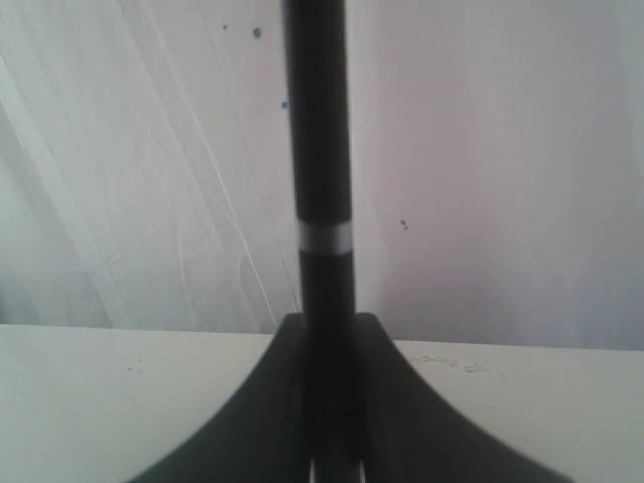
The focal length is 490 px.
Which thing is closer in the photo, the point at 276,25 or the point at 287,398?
the point at 287,398

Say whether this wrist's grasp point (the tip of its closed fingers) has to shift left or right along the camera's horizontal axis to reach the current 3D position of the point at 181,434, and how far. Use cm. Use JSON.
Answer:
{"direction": "left", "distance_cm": 13.1}

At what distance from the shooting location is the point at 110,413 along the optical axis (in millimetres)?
530

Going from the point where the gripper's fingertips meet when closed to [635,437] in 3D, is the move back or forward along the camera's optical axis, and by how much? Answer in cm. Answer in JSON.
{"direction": "forward", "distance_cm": 21.1}

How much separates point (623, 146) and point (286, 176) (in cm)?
35.1

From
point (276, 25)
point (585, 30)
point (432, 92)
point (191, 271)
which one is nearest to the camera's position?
point (585, 30)

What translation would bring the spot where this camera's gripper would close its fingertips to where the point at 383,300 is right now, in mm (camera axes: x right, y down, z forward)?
(75, 63, 480)

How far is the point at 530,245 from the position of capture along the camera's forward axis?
0.497 meters

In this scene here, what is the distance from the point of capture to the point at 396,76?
1.593ft

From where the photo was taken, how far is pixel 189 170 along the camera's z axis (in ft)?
2.238

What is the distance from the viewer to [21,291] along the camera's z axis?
3.468 feet

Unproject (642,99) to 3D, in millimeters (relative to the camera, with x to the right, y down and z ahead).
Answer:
(260, -98, 405)

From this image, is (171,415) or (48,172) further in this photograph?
(48,172)

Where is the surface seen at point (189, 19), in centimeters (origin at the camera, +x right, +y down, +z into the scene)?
(-15.4, -23.5, 58.5)

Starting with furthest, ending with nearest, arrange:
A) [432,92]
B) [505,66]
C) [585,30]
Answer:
[432,92] > [505,66] > [585,30]

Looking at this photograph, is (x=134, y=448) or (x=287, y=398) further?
(x=134, y=448)

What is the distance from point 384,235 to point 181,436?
0.290 meters

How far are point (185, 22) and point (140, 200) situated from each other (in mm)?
288

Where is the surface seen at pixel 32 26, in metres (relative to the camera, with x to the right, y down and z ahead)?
(-0.411, -0.277, 0.714)

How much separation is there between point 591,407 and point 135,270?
695 millimetres

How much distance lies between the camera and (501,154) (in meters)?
0.473

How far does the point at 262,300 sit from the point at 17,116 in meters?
0.510

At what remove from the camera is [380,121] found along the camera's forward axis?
0.513 m

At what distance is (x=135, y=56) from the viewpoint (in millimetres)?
644

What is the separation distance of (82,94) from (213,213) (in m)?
0.262

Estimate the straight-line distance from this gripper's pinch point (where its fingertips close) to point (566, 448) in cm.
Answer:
29.8

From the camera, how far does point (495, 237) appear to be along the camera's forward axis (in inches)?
20.05
